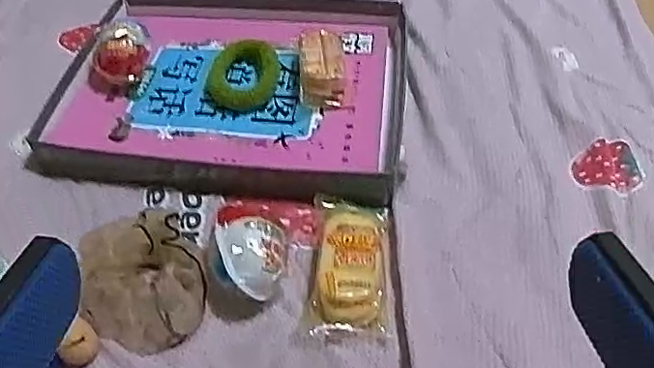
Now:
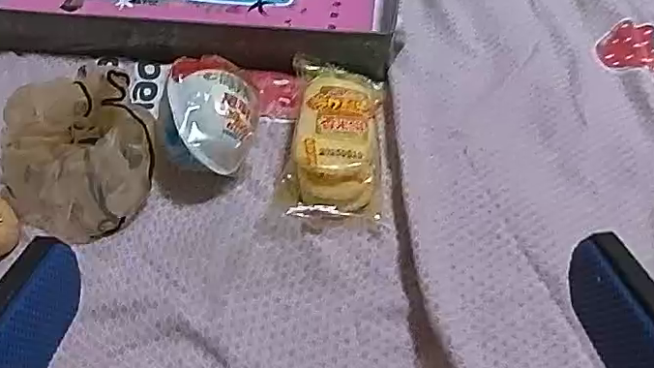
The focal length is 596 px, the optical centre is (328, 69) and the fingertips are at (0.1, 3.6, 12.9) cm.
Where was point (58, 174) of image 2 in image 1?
[130, 300]
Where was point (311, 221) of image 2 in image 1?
[332, 335]
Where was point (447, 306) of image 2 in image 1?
out of view
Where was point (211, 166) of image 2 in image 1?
[253, 295]
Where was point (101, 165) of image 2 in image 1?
[163, 291]
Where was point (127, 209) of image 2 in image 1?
[187, 327]
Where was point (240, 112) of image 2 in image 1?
[274, 253]
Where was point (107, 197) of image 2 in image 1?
[171, 317]
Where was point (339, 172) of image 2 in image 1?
[353, 298]
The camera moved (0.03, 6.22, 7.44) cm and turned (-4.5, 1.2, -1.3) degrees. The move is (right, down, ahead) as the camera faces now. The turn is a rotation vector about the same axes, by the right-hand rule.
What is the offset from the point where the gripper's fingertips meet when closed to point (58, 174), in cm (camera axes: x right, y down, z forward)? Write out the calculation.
Match in image 1: (130, 300)
Lens distortion: too large to triangulate
Estimated depth ~ 26.5 cm
Right of the camera ~ -13.1 cm
Down from the camera ~ 5.1 cm
From the fingertips = (right, down, depth) - fingertips = (-13.1, 5.1, 26.5) - (0.1, 3.6, 12.9) = (-13.2, 1.5, 13.6) cm
Between the fingers? no
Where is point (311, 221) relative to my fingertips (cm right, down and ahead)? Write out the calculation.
Match in image 1: (332, 335)
Lens distortion: too large to triangulate
Estimated depth ~ 27.5 cm
Right of the camera ~ -0.8 cm
Down from the camera ~ 7.2 cm
From the fingertips = (right, down, depth) - fingertips = (-0.8, 7.2, 27.5) - (0.1, 3.6, 12.9) = (-0.9, 3.6, 14.6) cm
Between the fingers? no
